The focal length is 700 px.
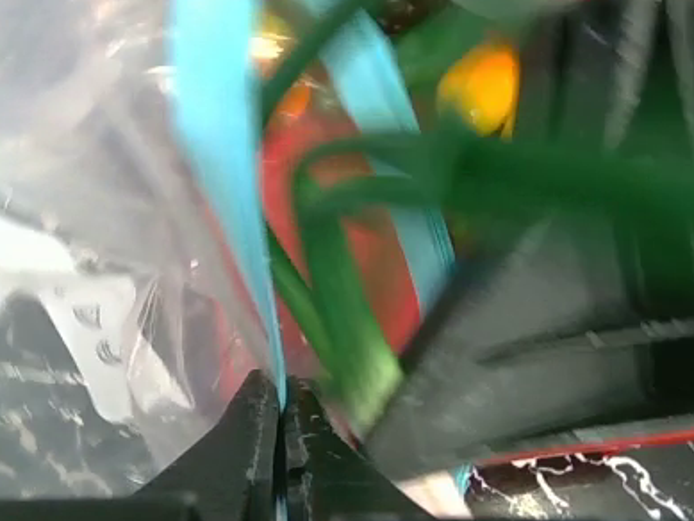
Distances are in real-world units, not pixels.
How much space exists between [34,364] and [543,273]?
12.92 inches

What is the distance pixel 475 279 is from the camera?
160mm

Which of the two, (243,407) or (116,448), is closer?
(243,407)

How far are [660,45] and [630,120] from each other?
0.015 m

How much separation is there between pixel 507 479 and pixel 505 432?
28.4 centimetres

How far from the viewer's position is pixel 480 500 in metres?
0.411

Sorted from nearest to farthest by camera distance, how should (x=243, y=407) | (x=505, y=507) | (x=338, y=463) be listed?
(x=338, y=463), (x=243, y=407), (x=505, y=507)

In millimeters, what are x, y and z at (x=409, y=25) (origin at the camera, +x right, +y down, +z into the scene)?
(45, -170, 522)

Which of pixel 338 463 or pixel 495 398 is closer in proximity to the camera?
pixel 338 463

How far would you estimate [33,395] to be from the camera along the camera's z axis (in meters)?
0.383

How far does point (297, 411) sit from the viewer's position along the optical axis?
4.89 inches

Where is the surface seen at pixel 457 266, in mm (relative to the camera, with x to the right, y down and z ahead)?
(26, 2, 169)

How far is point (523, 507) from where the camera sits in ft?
1.362

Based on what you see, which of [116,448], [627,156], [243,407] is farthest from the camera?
[116,448]

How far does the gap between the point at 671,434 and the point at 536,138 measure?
0.075 meters

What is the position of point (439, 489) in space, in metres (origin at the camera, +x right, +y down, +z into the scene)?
(0.022, 0.054, 0.162)

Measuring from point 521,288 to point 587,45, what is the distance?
0.054m

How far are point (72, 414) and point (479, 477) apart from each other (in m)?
0.243

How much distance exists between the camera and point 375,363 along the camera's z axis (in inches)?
6.30

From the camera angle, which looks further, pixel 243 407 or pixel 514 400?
pixel 514 400

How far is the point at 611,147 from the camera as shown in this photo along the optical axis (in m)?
0.152

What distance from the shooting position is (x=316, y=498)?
0.279 feet

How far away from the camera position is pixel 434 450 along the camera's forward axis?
0.517 feet
